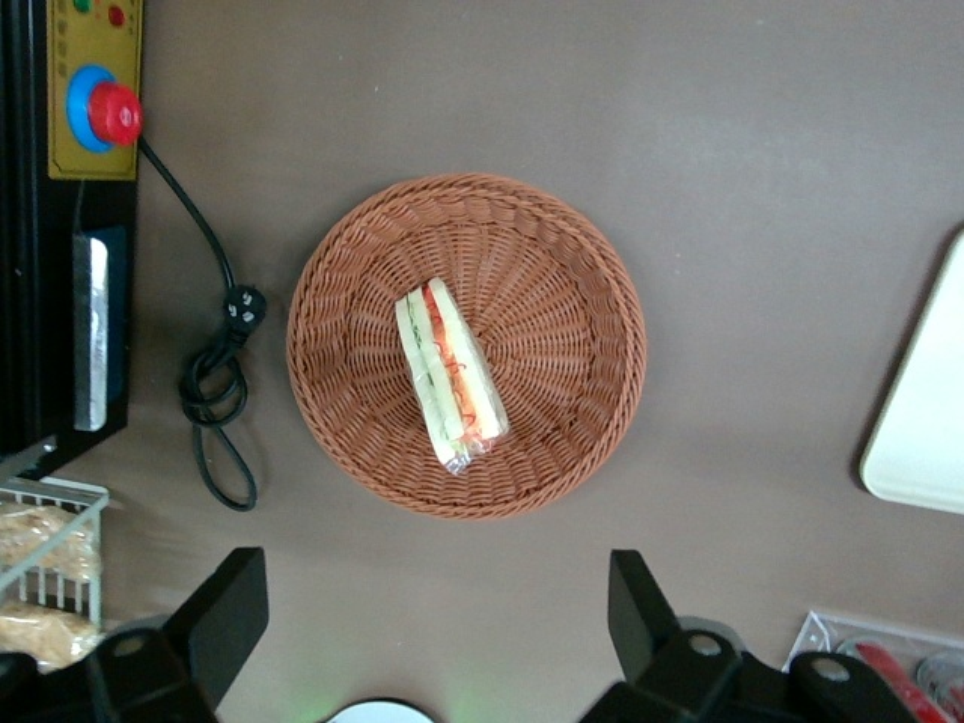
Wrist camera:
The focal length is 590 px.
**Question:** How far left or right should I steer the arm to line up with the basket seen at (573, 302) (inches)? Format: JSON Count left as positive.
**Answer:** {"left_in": -3.5}

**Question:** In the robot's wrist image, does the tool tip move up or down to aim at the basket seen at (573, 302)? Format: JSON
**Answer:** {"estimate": "up"}

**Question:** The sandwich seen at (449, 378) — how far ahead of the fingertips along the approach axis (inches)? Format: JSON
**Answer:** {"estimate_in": 11.0}

